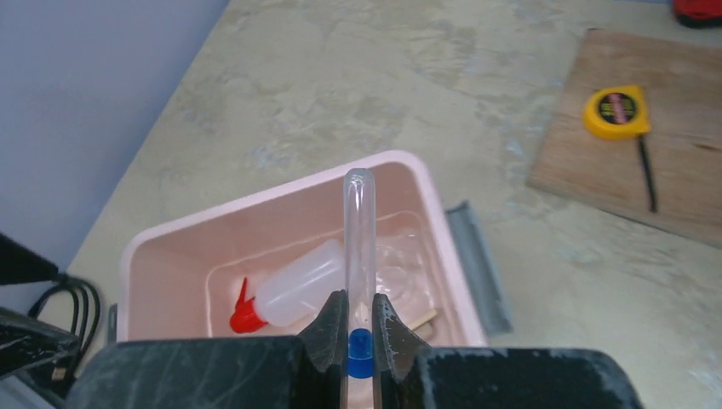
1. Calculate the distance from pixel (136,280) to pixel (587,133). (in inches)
19.1 in
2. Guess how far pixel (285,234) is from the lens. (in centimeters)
39.0 cm
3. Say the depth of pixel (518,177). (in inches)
16.6 in
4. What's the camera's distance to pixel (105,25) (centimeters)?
50.1 cm
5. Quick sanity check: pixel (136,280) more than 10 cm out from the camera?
Yes
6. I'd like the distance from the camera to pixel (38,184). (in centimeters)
48.9 cm
